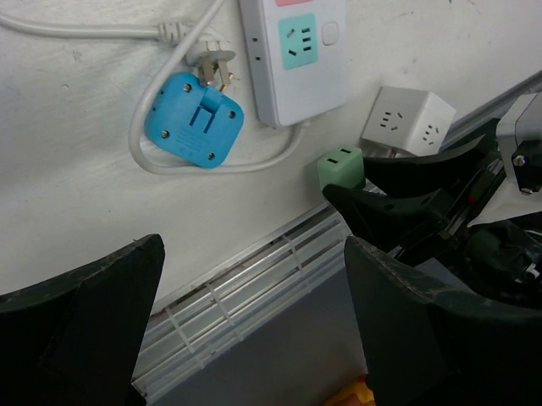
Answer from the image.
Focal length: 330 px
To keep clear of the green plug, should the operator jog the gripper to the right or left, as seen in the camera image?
left
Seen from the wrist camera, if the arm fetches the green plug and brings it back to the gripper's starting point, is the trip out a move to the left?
no
